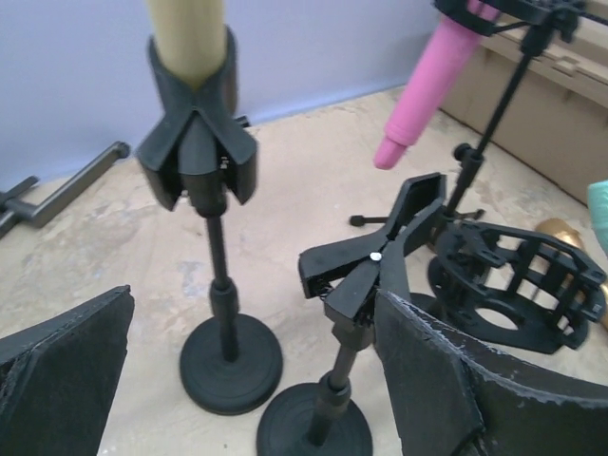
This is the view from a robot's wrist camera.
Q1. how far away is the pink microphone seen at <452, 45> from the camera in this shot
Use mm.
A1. 302 millimeters

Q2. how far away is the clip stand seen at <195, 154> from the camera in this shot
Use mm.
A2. 178 millimeters

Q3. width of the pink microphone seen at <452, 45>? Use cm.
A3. 3.1 centimeters

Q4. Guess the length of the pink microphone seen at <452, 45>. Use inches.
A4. 5.1 inches

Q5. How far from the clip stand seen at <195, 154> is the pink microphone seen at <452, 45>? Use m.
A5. 0.233 meters

